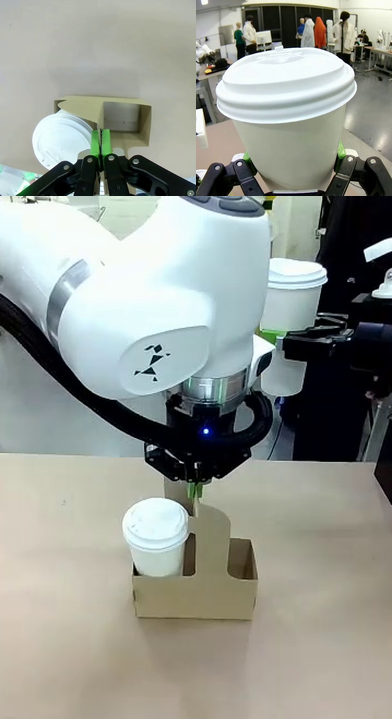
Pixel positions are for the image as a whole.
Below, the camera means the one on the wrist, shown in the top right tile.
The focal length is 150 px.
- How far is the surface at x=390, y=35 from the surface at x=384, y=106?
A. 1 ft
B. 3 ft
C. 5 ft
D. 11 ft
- D
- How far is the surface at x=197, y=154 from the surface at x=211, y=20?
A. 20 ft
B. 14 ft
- A
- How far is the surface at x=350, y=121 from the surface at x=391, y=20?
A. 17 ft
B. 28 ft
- A
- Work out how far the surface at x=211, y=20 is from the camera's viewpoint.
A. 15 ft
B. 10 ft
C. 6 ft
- A
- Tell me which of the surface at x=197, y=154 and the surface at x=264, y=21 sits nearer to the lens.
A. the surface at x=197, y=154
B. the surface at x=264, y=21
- A
